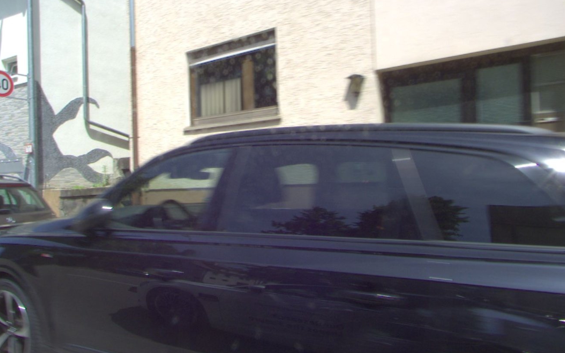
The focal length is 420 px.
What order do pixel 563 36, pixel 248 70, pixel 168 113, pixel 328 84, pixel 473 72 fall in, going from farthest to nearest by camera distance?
pixel 168 113 > pixel 248 70 > pixel 328 84 > pixel 473 72 > pixel 563 36

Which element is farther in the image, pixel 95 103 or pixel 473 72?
pixel 95 103

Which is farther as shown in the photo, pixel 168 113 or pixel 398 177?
pixel 168 113

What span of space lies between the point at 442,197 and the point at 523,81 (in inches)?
164

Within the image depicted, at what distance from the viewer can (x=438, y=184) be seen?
1.89 metres

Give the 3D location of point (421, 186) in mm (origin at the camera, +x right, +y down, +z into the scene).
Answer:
(573, 40, 1850)

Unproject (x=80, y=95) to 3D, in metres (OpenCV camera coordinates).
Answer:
(-5.50, -2.12, 11.02)

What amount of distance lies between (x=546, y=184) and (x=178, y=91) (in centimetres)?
699

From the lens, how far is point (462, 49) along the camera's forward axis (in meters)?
5.31

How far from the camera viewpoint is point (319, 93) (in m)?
6.28

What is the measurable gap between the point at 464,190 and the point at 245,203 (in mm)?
1004

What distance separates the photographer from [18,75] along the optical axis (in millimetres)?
10814

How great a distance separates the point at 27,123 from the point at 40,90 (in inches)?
34.9

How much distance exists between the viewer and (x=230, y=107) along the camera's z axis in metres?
7.43

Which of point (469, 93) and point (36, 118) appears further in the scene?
point (36, 118)

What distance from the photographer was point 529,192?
5.37ft

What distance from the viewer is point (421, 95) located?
575cm

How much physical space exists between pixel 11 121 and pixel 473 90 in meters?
10.6

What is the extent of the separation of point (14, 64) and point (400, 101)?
33.3 feet

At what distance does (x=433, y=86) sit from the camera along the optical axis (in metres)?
5.79

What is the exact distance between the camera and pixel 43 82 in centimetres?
1003

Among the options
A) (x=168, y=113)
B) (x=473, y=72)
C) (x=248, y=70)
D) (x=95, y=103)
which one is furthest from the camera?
(x=95, y=103)

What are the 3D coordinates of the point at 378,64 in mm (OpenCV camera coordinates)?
(1262, -1443, 5811)
